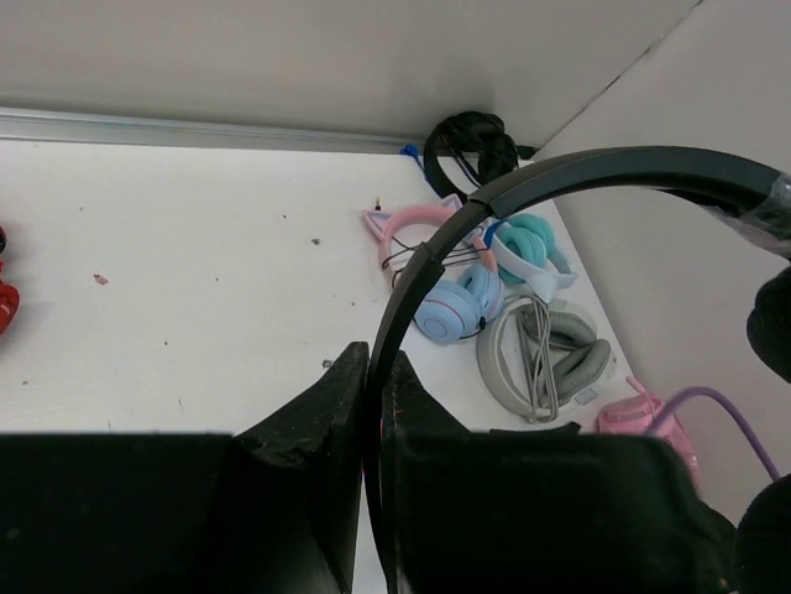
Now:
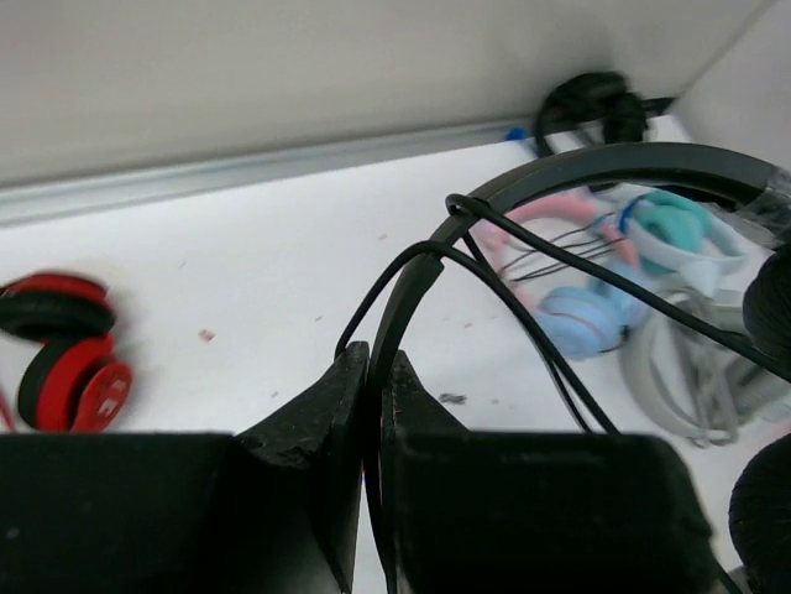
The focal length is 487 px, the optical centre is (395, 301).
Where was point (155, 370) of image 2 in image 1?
[42, 304]
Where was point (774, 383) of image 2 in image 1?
[587, 372]
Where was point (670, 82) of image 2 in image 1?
[535, 133]
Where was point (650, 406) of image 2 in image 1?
[497, 387]
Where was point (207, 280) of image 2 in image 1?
[107, 227]
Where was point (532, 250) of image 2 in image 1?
[410, 247]
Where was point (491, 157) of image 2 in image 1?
[386, 166]
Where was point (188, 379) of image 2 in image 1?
[78, 319]
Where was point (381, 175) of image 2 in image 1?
[288, 162]
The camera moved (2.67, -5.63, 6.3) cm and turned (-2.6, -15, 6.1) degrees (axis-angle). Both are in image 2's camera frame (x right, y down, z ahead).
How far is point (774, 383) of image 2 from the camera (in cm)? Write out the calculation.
Match in image 1: (587, 372)
Lens distortion: small
Corrected for the turn = (587, 372) rotated by (2.6, 15, -6.1) degrees = (761, 327)
Disparity in y = 327 - 383 = -56 px
Pixels from centre = 327 - 301 = 26 px
Depth = (focal length * move down - pixels from centre * move ahead) / disparity = (487 * (-5.63) - 26 * 6.3) / (-56) = (-2741.81 - 163.8) / (-56) = -2905.61 / (-56) = 51.9 cm
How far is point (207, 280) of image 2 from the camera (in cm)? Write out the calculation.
Match in image 1: (107, 227)
Lens distortion: small
Corrected for the turn = (107, 227) rotated by (2.6, 15, -6.1) degrees = (251, 235)
Disparity in y = 235 - 280 = -45 px
Pixels from centre = 235 - 301 = -66 px
Depth = (focal length * move down - pixels from centre * move ahead) / disparity = (487 * (-5.63) - (-66) * 6.3) / (-45) = (-2741.81 - (-415.8)) / (-45) = -2326.01 / (-45) = 51.7 cm
